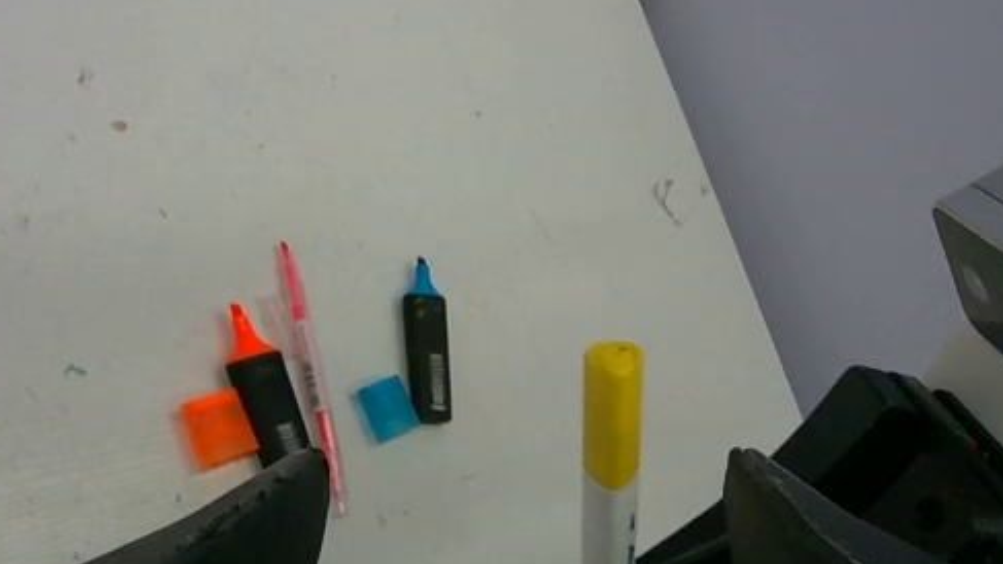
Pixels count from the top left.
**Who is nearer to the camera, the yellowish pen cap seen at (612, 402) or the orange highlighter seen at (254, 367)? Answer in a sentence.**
Of the yellowish pen cap seen at (612, 402) and the orange highlighter seen at (254, 367), nearest the camera position is the yellowish pen cap.

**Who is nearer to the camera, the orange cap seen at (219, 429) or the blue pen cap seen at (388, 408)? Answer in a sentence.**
Of the orange cap seen at (219, 429) and the blue pen cap seen at (388, 408), nearest the camera position is the orange cap.

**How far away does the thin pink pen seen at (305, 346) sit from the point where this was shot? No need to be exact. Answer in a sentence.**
From the viewpoint of this photo, the thin pink pen seen at (305, 346) is 41 cm away.

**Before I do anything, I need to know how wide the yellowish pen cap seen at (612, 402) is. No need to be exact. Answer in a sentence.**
The width across the yellowish pen cap seen at (612, 402) works out to 1 cm.

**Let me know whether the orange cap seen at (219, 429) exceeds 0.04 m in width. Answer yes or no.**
no

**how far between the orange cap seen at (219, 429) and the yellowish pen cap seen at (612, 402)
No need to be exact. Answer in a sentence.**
Measured point to point, the orange cap seen at (219, 429) and the yellowish pen cap seen at (612, 402) are 26 cm apart.

